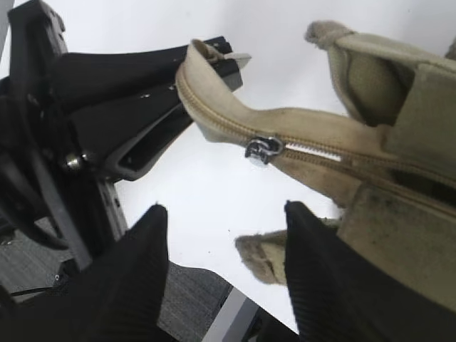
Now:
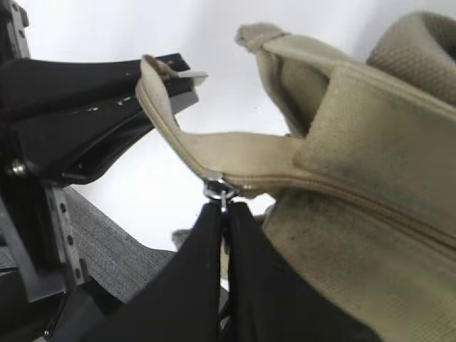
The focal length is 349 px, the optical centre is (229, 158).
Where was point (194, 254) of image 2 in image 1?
on the gripper
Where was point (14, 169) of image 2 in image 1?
[69, 163]
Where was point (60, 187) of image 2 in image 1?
[112, 183]
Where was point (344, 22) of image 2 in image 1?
[385, 17]
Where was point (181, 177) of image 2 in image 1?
[211, 183]
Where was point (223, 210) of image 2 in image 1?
moved
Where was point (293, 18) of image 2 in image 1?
[329, 16]
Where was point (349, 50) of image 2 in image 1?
hidden
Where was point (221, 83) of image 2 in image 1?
[254, 85]
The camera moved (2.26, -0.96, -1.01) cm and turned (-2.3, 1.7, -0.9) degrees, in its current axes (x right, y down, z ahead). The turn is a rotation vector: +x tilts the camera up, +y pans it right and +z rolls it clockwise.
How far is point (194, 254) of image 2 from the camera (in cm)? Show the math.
Same point in image 1: it moves with the camera, so can't triangulate
Estimated depth: about 8.6 cm
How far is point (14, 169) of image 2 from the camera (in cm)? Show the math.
Same point in image 1: (69, 163)
Lens distortion: small
Corrected for the turn = (69, 163) rotated by (2.3, -1.7, 0.9) degrees = (56, 146)
Shift in x = 56 - 14 = 42 px
Pixels from centre = 56 - 229 = -173 px
Depth = (focal length * move right - pixels from centre * move ahead) / shift = (349 * 2.26 - (-173) * (-1.01)) / 42 = (788.74 - 174.73) / 42 = 614.01 / 42 = 14.6 cm
